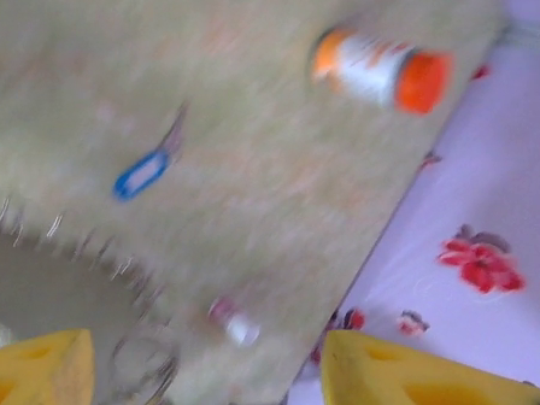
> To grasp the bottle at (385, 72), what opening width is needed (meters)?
0.053 meters
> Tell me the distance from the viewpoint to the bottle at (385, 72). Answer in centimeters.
39.3 centimeters
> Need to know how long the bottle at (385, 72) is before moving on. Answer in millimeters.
117 millimeters
